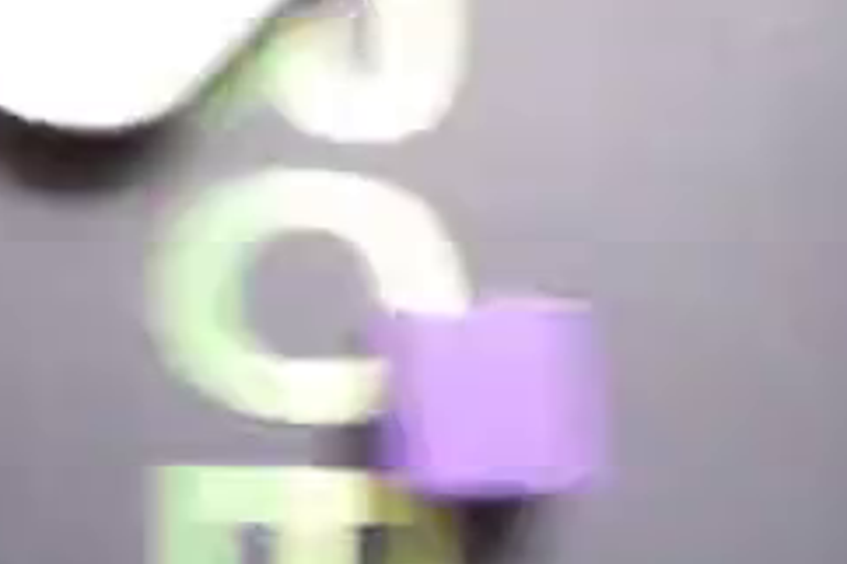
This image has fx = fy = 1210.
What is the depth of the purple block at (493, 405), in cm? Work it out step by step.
True span ≈ 2.4 cm
Endpoints: (493, 303), (493, 499)
Span in pixels = 499 − 303 = 196 px
Distance from the camera = focal length × true span ÷ span in pixels = 1210 × 2.4 ÷ 196 = 14.8 cm
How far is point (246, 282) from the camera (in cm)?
16.3
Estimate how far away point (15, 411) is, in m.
0.157
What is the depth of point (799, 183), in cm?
16.7
